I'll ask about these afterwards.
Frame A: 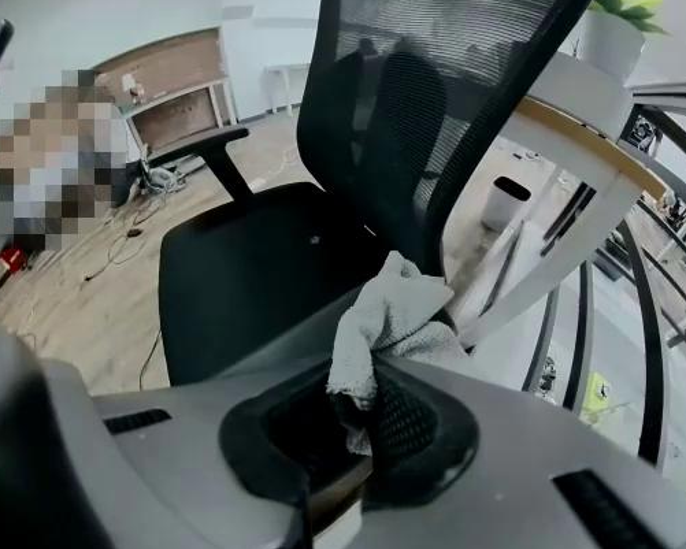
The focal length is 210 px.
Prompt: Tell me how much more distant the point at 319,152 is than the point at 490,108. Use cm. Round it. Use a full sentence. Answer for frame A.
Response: The point at 319,152 sits deeper in the scene than the point at 490,108, by 27 cm.

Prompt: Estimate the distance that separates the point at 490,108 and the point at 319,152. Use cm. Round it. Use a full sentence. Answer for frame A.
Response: Measured point to point, the point at 490,108 and the point at 319,152 are 35 cm apart.

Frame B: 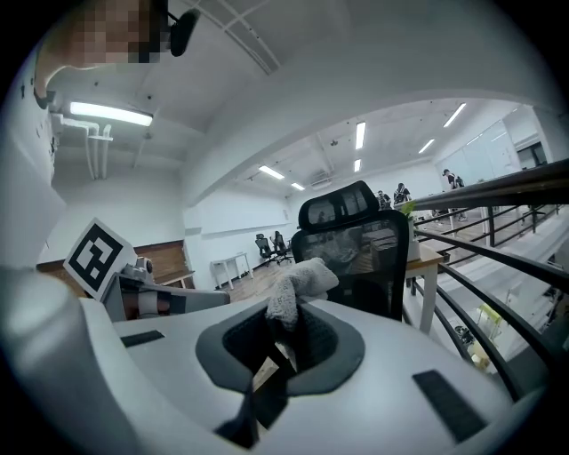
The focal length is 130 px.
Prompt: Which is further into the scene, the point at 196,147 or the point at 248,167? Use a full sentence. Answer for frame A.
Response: Between the point at 196,147 and the point at 248,167, the one lying at greater depth is the point at 248,167.

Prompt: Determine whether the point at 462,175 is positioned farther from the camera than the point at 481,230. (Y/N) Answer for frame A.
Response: N

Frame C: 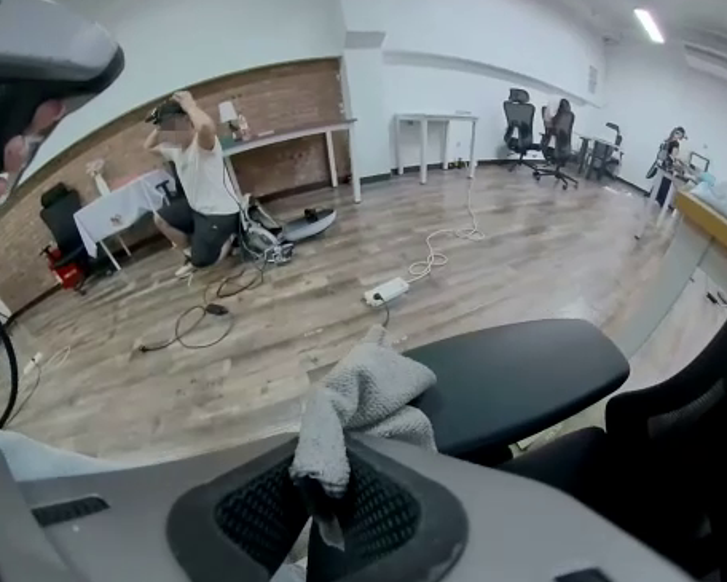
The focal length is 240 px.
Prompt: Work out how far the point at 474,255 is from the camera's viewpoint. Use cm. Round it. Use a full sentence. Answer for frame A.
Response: The camera sees the point at 474,255 at a depth of 95 cm.

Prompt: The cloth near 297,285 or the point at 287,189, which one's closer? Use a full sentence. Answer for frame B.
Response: Of the point at 287,189 and the cloth near 297,285, the lower depth value goes to the cloth near 297,285.

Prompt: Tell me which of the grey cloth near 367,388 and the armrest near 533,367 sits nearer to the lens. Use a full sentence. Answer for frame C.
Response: Between the grey cloth near 367,388 and the armrest near 533,367, the one closer to the camera is the grey cloth.

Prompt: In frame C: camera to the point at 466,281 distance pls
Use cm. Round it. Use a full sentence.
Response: From where the picture was taken, the point at 466,281 is about 125 cm away.

